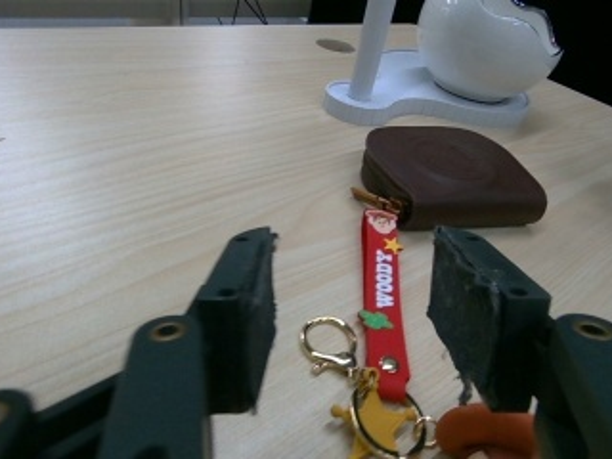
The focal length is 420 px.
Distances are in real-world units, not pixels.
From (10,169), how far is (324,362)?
0.645 ft

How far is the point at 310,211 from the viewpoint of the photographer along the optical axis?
0.24 meters

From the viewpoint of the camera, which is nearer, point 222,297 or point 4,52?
point 222,297

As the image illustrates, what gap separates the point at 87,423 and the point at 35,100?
292 mm

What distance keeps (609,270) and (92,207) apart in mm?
296

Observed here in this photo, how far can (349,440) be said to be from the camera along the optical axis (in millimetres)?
143

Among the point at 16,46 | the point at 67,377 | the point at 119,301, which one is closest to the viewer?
the point at 67,377

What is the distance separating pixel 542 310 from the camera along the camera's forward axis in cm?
7.0

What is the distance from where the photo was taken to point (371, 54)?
1.074 ft

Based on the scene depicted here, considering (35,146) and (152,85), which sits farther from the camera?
(152,85)

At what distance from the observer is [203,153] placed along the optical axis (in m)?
0.27

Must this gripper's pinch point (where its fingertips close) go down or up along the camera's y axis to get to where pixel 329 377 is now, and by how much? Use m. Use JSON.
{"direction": "down", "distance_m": 0.050}

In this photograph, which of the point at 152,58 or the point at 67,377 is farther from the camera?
the point at 152,58

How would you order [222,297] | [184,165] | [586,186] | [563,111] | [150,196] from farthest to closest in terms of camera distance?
[563,111]
[586,186]
[184,165]
[150,196]
[222,297]

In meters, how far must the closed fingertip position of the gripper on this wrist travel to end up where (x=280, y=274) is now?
0.09

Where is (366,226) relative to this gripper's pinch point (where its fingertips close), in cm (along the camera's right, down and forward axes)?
(1.8, -0.9, 10.6)

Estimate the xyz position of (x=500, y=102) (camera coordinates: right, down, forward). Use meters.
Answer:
(0.190, -0.124, 0.397)

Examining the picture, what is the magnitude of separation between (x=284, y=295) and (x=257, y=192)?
0.260 ft

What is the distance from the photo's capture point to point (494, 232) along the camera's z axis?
255 millimetres

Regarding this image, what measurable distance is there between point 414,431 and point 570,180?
0.28 metres

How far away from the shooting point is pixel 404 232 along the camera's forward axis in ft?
0.79

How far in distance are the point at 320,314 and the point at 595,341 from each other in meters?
0.13

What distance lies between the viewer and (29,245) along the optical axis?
0.617 feet

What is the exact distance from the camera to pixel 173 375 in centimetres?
6.0

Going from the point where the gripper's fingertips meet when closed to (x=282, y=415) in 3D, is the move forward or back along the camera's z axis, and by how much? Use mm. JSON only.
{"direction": "forward", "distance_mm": 34}

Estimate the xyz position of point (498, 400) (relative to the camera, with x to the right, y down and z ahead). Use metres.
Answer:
(0.035, 0.031, 0.075)

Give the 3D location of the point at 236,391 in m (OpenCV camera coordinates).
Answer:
(-0.013, 0.030, 0.077)
